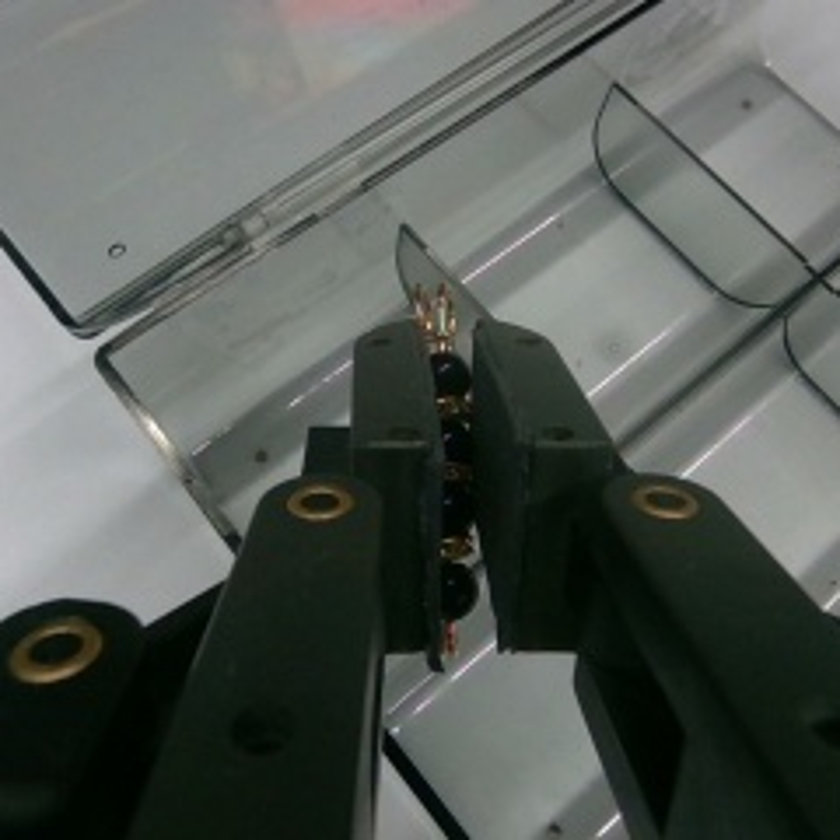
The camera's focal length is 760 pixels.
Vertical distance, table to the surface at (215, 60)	0.0cm.
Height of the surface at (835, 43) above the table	1.8cm.
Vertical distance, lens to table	15.3cm.
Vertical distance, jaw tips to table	4.7cm.
